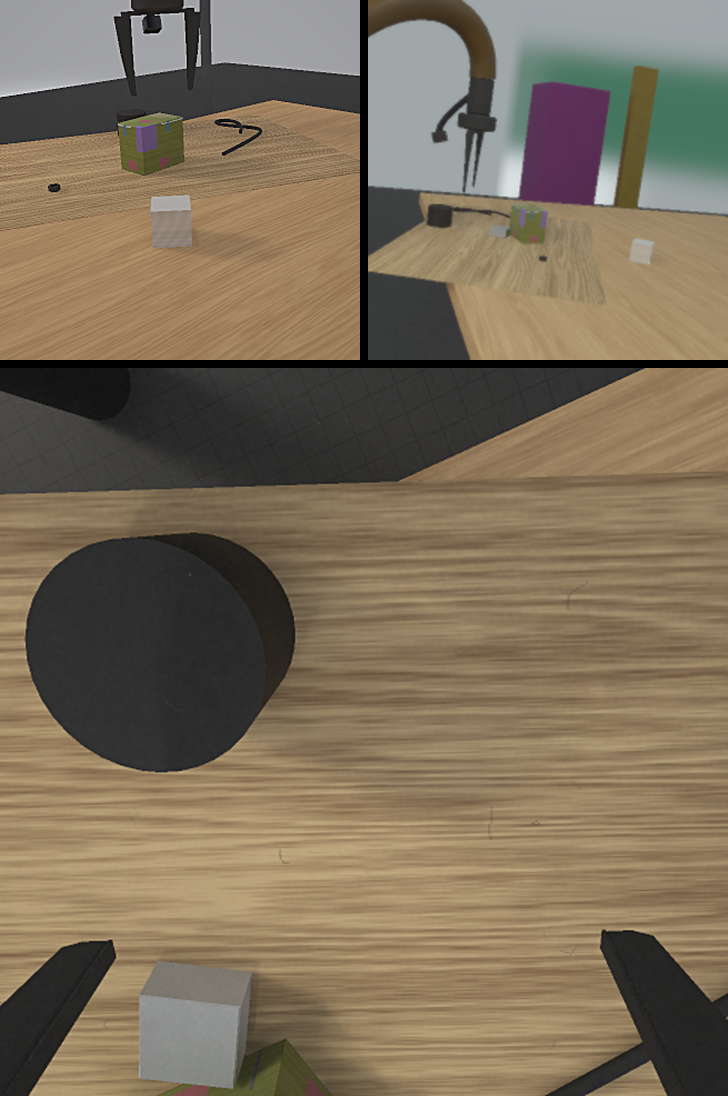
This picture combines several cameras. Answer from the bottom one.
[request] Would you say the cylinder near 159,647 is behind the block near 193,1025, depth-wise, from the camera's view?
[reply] No
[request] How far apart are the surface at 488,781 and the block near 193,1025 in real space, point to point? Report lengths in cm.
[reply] 11.9
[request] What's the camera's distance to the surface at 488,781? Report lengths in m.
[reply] 0.175
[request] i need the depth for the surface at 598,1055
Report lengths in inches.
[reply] 8.2
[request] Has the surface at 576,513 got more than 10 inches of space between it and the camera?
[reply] No
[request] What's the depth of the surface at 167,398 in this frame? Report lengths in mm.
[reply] 743
